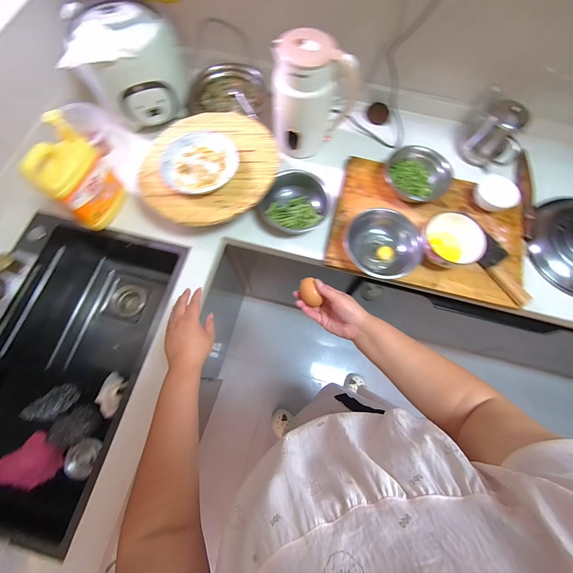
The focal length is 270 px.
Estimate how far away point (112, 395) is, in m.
0.64
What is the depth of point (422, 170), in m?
0.70
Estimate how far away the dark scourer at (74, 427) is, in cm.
66.6
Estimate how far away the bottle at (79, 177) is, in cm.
64.4
